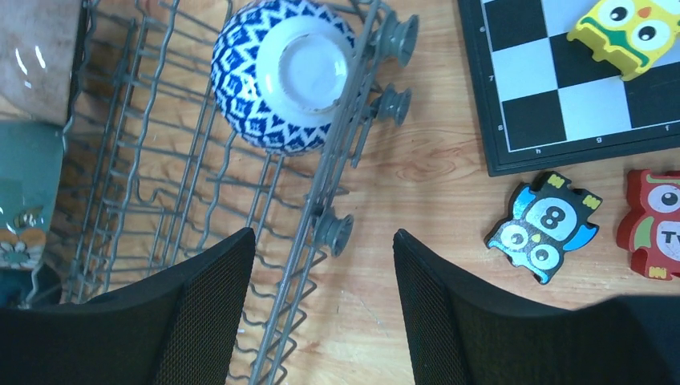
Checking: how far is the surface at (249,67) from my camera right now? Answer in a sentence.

From the lens, the surface at (249,67) is about 21.1 centimeters away.

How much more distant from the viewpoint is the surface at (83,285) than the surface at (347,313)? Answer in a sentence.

From the viewpoint, the surface at (83,285) is farther than the surface at (347,313) by approximately 9.9 centimeters.

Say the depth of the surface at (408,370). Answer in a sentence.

The range from the camera to the surface at (408,370) is 28.6 centimeters.

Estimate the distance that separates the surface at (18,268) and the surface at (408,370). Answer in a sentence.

The estimated distance from the surface at (408,370) to the surface at (18,268) is 37.2 centimeters.

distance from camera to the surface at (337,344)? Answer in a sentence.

Seen from the camera, the surface at (337,344) lies at a depth of 30.5 centimeters.

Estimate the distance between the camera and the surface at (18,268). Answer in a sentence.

The surface at (18,268) is at a depth of 32.4 centimeters.

